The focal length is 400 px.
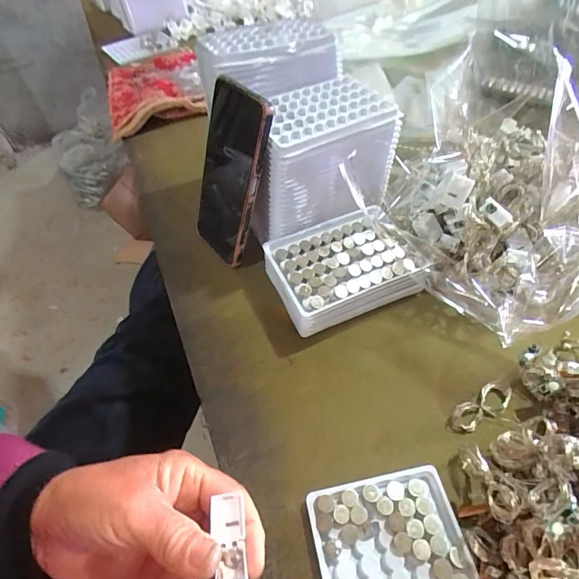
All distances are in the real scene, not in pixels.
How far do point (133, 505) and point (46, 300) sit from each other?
133.1 centimetres

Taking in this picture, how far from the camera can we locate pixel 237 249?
40.0 cm

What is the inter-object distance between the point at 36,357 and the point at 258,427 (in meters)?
1.147

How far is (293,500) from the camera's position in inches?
11.07

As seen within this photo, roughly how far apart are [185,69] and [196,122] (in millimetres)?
178

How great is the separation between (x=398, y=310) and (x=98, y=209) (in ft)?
4.893

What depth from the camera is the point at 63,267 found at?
1405 millimetres

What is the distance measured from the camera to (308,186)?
0.371 m

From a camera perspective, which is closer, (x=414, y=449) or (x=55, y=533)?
(x=55, y=533)

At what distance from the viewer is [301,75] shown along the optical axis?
0.391m

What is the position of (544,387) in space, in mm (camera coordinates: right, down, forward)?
(192, 74, 300)

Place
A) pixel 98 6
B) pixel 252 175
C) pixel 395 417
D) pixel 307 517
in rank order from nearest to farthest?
1. pixel 307 517
2. pixel 395 417
3. pixel 252 175
4. pixel 98 6

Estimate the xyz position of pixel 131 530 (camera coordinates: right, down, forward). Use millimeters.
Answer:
(-86, 131, 217)

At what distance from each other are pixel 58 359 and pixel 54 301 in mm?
234

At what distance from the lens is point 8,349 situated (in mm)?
1204

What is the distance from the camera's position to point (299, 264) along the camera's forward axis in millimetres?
367

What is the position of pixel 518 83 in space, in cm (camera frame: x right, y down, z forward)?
(32.4, -29.1, 56.4)

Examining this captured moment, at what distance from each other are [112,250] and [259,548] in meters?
1.387

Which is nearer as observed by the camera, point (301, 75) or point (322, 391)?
point (322, 391)

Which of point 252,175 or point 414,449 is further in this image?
point 252,175

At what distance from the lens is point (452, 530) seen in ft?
0.850

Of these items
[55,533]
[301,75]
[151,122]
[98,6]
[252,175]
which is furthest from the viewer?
[98,6]

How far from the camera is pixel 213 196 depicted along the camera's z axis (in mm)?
1522
